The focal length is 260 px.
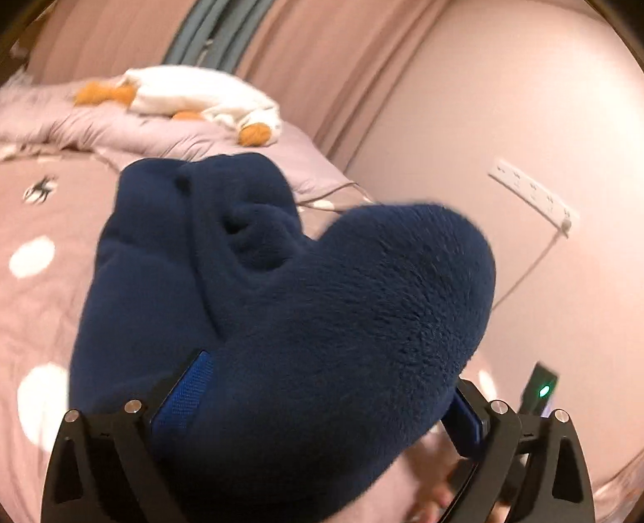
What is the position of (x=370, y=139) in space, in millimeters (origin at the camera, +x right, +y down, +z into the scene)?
(305, -780, 1496)

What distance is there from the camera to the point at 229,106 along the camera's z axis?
0.622 metres

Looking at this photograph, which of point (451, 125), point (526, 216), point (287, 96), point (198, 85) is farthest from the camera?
point (287, 96)

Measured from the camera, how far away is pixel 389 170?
1.350 meters

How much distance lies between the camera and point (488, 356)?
755mm

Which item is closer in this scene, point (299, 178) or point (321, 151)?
point (299, 178)

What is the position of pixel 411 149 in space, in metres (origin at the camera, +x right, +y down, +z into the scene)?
(0.473, -0.602, 1.227)

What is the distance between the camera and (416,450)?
20.8cm

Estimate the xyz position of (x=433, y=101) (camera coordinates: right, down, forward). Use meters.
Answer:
(0.601, -0.878, 1.112)

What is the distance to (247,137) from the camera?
0.683 m

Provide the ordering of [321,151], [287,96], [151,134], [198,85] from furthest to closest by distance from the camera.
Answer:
[321,151]
[287,96]
[198,85]
[151,134]

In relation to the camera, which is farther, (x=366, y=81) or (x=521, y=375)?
(x=366, y=81)

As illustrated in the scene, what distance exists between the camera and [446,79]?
1.031 meters

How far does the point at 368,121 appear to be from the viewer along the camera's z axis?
1.442m

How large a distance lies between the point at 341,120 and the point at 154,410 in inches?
64.00

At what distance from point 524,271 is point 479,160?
1.648 feet

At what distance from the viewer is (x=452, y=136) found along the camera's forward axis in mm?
1016

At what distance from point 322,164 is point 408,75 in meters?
1.076

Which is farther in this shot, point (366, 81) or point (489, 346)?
point (366, 81)

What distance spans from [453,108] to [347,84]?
2.051 ft

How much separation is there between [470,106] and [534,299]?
91.0cm

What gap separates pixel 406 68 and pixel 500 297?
1484 millimetres

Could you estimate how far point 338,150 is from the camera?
151.4cm
